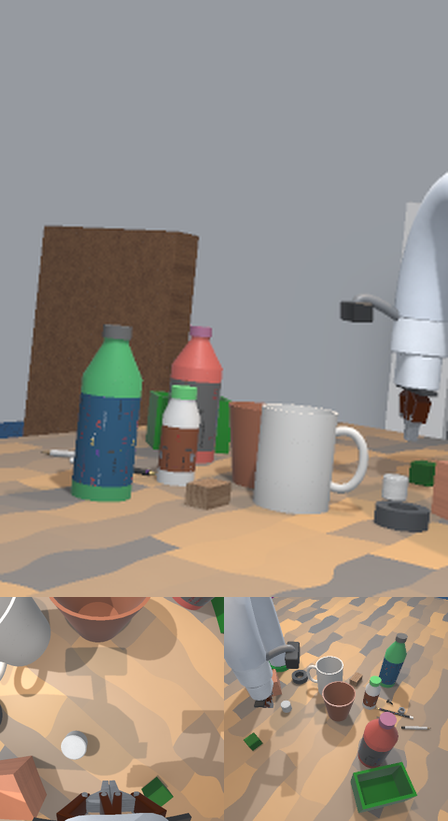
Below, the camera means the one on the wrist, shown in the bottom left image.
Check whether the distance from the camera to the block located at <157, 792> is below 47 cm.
yep
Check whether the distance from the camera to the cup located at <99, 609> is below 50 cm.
yep
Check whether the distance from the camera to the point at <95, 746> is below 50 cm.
yep
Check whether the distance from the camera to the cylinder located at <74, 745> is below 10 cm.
nope
